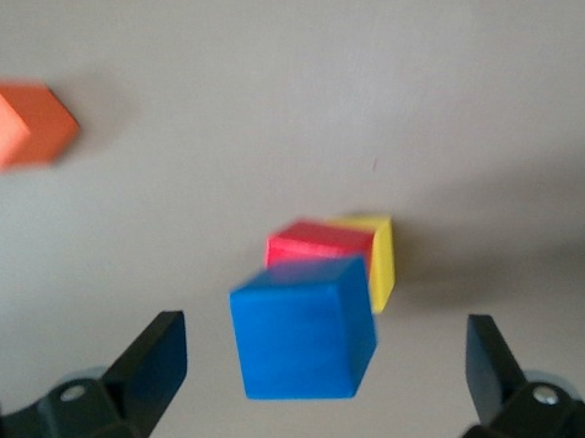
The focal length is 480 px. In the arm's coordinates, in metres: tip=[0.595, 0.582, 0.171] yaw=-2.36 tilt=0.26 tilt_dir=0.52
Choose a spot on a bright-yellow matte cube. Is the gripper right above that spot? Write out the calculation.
Bright-yellow matte cube: at (380, 224)
Spot straight below the gripper: (408, 227)
Offset right in the image ≈ -0.015 m
Offset up in the image ≈ 0.006 m
Image right, in the arm's axes = (cos(yaw), sin(yaw)) = (cos(-2.36), sin(-2.36)) = (-0.710, -0.704)
Image up, in the arm's axes = (-sin(yaw), cos(yaw)) = (0.704, -0.710)
Move = offset right × image right + offset up × image up = -0.015 × (-0.710, -0.704) + 0.006 × (0.704, -0.710) = (0.015, 0.006) m
Target = tip + move = (0.595, 0.582) + (0.015, 0.006) = (0.610, 0.588) m
Length of the move = √(0.015² + 0.006²) = 0.016 m
Lined up (within 0.02 m)? 0.016 < 0.02, so yes
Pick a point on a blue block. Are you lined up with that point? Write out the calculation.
Blue block: at (303, 318)
Spot straight below the gripper: (408, 227)
Offset right in the image ≈ -0.023 m
Offset up in the image ≈ -0.011 m
Image right, in the arm's axes = (cos(yaw), sin(yaw)) = (cos(-2.36), sin(-2.36)) = (-0.710, -0.704)
Image up, in the arm's axes = (-sin(yaw), cos(yaw)) = (0.704, -0.710)
Move = offset right × image right + offset up × image up = -0.023 × (-0.710, -0.704) + (-0.011) × (0.704, -0.710) = (0.009, 0.024) m
Target = tip + move = (0.595, 0.582) + (0.009, 0.024) = (0.604, 0.606) m
Length of the move = √(0.009² + 0.024²) = 0.026 m
Lined up (within 0.02 m)? 0.026 ≥ 0.02, so no
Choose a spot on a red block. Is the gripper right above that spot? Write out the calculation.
Red block: at (306, 240)
Spot straight below the gripper: (408, 227)
Offset right in the image ≈ -0.043 m
Offset up in the image ≈ 0.008 m, ignoring height (the point only appears below the landing spot because of the viewpoint)
Image right, in the arm's axes = (cos(yaw), sin(yaw)) = (cos(-2.36), sin(-2.36)) = (-0.710, -0.704)
Image up, in the arm's axes = (-sin(yaw), cos(yaw)) = (0.704, -0.710)
Move = offset right × image right + offset up × image up = -0.043 × (-0.710, -0.704) + 0.008 × (0.704, -0.710) = (0.036, 0.025) m
Target = tip + move = (0.595, 0.582) + (0.036, 0.025) = (0.631, 0.607) m
Length of the move = √(0.036² + 0.025²) = 0.044 m
Lined up (within 0.02 m)? 0.044 ≥ 0.02, so no
